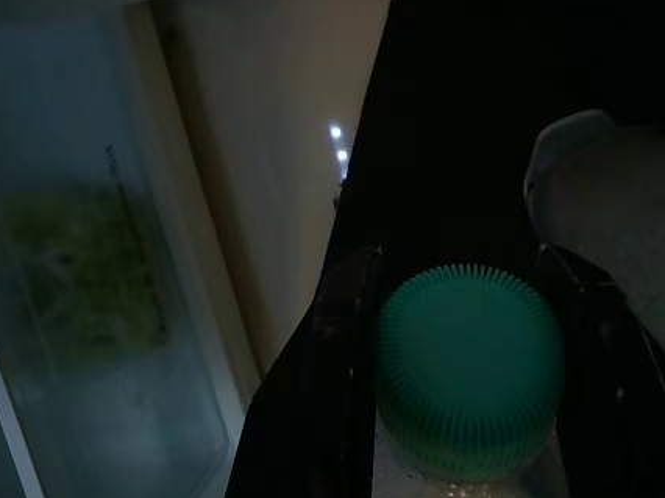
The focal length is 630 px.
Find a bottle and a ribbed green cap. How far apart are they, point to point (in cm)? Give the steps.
Bottle: at (469, 476), depth ≈ 8.4 cm
Ribbed green cap: at (469, 339), depth ≈ 8.9 cm
Gap across the image ≈ 1.7 cm
Depth gap = 8.9 - 8.4 = 0.5 cm
Straight-line distance = √(gap across the image² + depth gap²) = √(1.7² + 0.5²) = 1.8 cm
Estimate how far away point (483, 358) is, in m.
0.087
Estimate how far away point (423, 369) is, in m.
0.087
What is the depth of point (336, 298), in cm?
8.7
